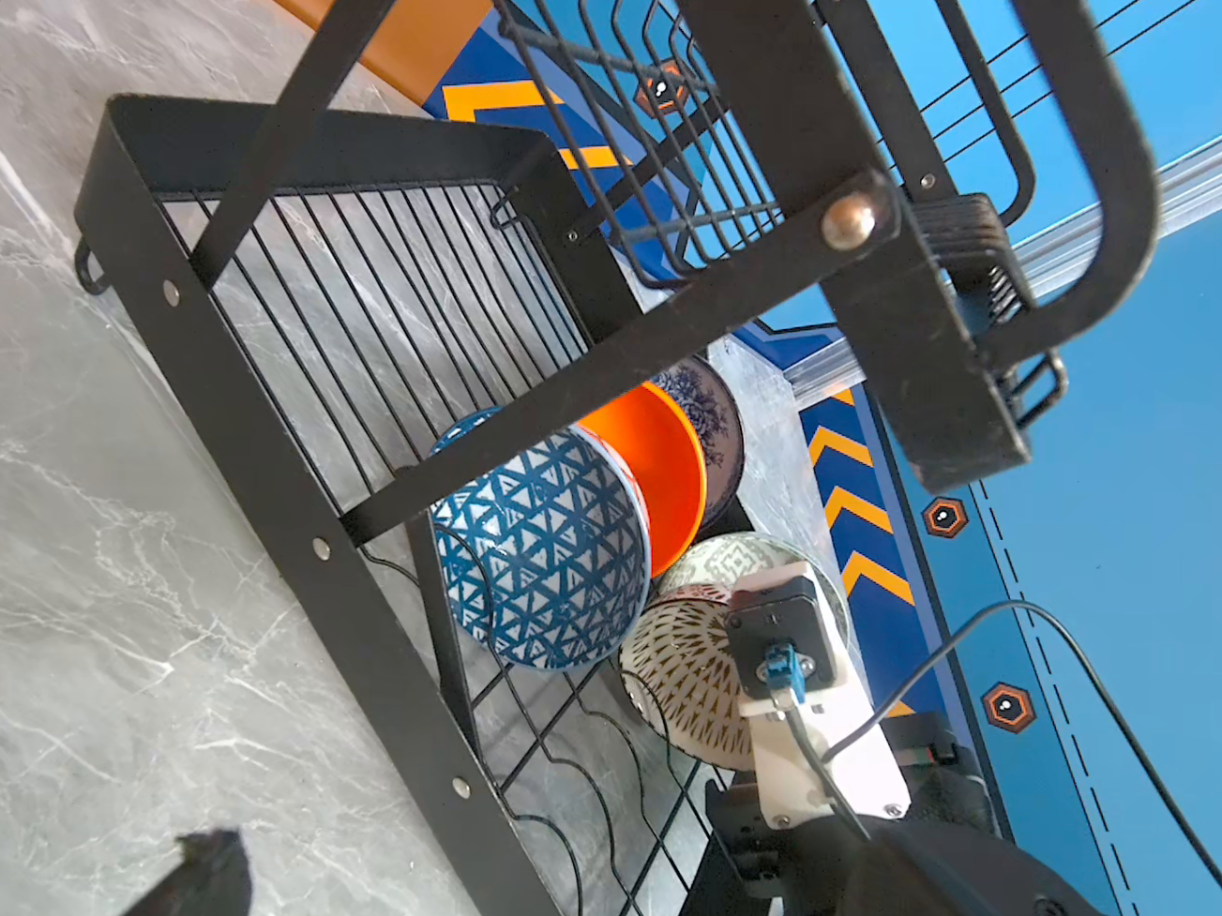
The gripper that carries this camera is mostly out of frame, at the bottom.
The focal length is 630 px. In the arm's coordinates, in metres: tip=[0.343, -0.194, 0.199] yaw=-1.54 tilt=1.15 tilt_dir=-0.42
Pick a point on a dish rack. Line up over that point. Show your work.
Dish rack: pixel (246, 419)
Where the gripper would land: (160, 879)
Error right in the image ≈ -0.026 m (measured parallel to the ground, though from here the point appears right of the landing spot)
Error up in the image ≈ 0.130 m
Image right, in the arm's axes = (cos(yaw), sin(yaw)) = (cos(-1.54), sin(-1.54)) = (0.031, -1.000)
Image up, in the arm's axes = (-sin(yaw), cos(yaw)) = (1.000, 0.031)
Move = error right × image right + error up × image up = -0.026 × (0.031, -1.000) + 0.130 × (1.000, 0.031) = (0.129, 0.030) m
Goal = tip + move = (0.343, -0.194) + (0.129, 0.030) = (0.472, -0.164) m
Length of the move = √(0.129² + 0.030²) = 0.132 m
Lined up before the move (within 0.02 m)? 0.132 ≥ 0.02, so no
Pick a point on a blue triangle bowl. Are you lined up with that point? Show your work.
Blue triangle bowl: pixel (538, 548)
Where the gripper would land: (160, 879)
Error right in the image ≈ 0.106 m
Error up in the image ≈ 0.126 m
Image right, in the arm's axes = (cos(yaw), sin(yaw)) = (cos(-1.54), sin(-1.54)) = (0.031, -1.000)
Image up, in the arm's axes = (-sin(yaw), cos(yaw)) = (1.000, 0.031)
Move = error right × image right + error up × image up = 0.106 × (0.031, -1.000) + 0.126 × (1.000, 0.031) = (0.129, -0.102) m
Goal = tip + move = (0.343, -0.194) + (0.129, -0.102) = (0.472, -0.296) m
Length of the move = √(0.129² + (-0.102)²) = 0.164 m
Lined up (within 0.02 m)? 0.164 ≥ 0.02, so no
